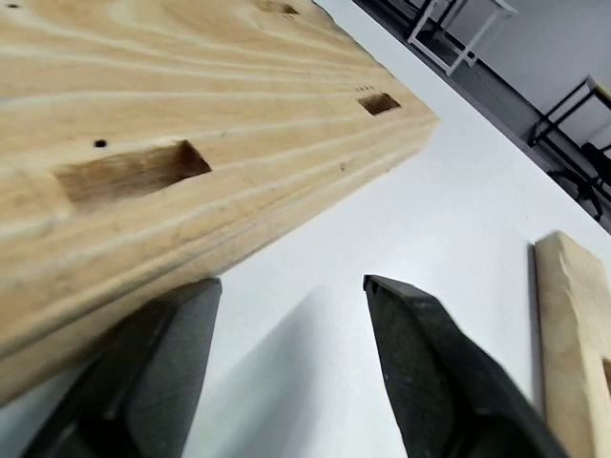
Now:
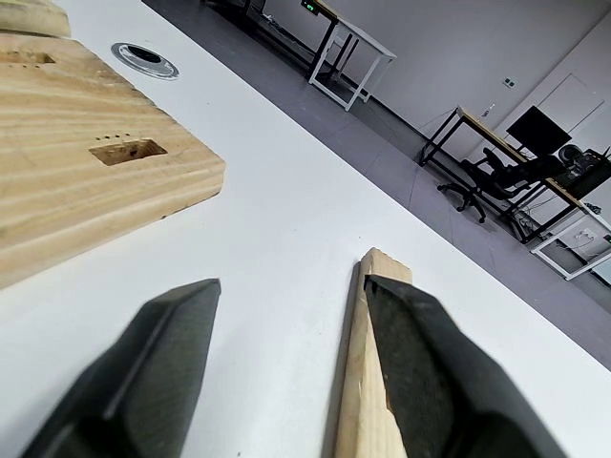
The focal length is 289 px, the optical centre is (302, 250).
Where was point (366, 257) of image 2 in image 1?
[546, 240]
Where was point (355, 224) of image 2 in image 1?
[521, 202]
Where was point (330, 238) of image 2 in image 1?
[499, 214]
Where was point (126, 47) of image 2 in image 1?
out of view
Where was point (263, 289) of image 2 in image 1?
[447, 260]
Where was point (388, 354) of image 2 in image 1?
on the gripper
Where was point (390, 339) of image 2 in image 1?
on the gripper
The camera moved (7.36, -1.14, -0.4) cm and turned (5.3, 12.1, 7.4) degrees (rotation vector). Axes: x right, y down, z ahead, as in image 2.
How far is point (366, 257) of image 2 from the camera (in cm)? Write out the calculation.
In image 1: (546, 240)
Lens distortion: small
Without the rotation = (546, 240) rotated by (-5.3, -12.1, -7.4) degrees = (455, 243)
Shift in x = 455 - 366 = 89 px
Pixels from centre = 455 - 302 = 153 px
Depth = (focal length * move right - pixels from centre * move ahead) / shift = (289 * 7.36 - 153 * (-0.4)) / 89 = (2127.04 - (-61.2)) / 89 = 2188.24 / 89 = 24.6 cm
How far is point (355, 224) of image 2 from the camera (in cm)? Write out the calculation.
In image 1: (521, 202)
Lens distortion: small
Without the rotation = (521, 202) rotated by (-5.3, -12.1, -7.4) degrees = (430, 213)
Shift in x = 430 - 355 = 75 px
Pixels from centre = 430 - 302 = 128 px
Depth = (focal length * move right - pixels from centre * move ahead) / shift = (289 * 7.36 - 128 * (-0.4)) / 75 = (2127.04 - (-51.2)) / 75 = 2178.24 / 75 = 29.0 cm
